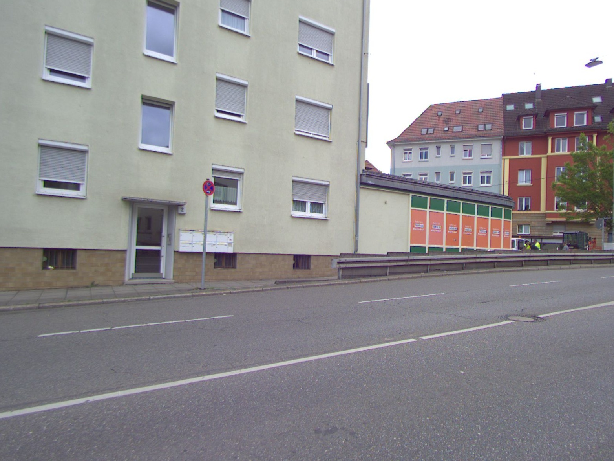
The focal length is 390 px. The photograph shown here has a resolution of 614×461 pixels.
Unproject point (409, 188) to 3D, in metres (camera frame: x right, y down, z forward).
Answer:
(4.61, -1.82, 17.16)

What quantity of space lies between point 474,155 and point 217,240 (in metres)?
44.6

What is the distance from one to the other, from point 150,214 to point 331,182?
299 inches

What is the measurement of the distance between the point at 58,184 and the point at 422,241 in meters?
13.9

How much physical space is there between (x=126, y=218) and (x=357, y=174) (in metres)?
8.61

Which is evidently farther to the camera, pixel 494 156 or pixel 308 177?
pixel 494 156

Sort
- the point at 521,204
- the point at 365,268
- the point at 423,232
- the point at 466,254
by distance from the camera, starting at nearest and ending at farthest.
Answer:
the point at 365,268 < the point at 466,254 < the point at 423,232 < the point at 521,204

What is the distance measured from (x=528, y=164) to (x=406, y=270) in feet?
133

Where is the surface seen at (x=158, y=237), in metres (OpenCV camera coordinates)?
(-4.58, 0.23, 12.14)

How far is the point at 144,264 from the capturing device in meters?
13.4

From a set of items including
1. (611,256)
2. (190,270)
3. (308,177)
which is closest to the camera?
(190,270)

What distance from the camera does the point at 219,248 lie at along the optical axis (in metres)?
12.6

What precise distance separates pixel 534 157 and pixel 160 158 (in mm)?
47377

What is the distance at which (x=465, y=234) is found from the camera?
63.0ft

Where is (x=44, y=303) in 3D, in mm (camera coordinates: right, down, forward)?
(-5642, 1512, 8552)

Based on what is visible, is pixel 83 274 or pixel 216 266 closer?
pixel 83 274

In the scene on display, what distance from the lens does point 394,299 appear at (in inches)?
347

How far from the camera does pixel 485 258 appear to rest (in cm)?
1701

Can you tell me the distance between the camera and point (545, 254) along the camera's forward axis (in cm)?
1902

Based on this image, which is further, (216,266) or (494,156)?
(494,156)

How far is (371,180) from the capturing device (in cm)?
1583

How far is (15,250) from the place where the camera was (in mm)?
10169

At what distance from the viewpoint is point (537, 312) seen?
7.28 m
